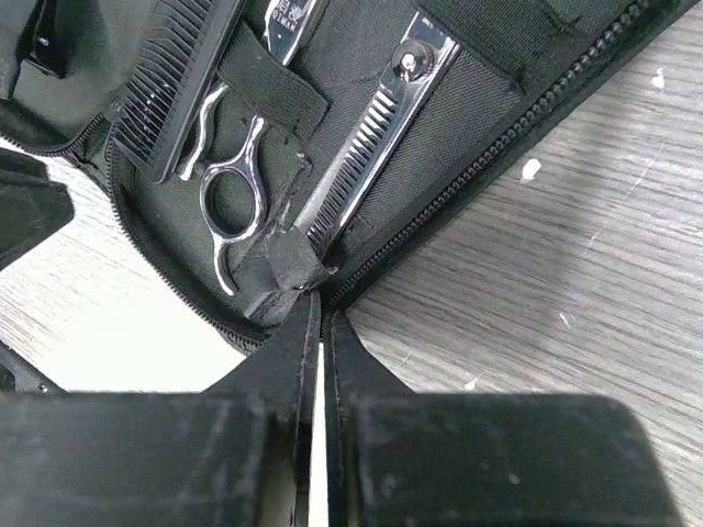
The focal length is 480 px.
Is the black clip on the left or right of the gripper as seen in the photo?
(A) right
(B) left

(B) left

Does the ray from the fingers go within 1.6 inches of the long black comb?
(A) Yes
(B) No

(B) No

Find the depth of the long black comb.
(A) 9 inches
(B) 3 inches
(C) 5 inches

(C) 5 inches

